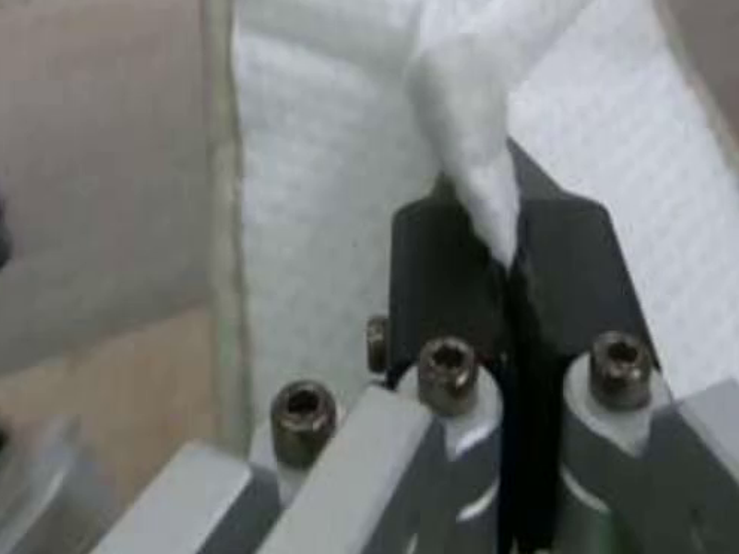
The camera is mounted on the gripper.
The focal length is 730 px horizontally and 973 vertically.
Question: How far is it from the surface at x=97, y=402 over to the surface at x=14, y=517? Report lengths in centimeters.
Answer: Around 84.5 cm

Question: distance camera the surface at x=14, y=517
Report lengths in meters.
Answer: Around 0.152 m

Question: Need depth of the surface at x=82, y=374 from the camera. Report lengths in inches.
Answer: Around 39.4 in

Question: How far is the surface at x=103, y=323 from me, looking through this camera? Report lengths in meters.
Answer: Around 1.051 m

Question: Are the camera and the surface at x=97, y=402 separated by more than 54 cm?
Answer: Yes

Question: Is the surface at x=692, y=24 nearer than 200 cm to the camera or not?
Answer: Yes

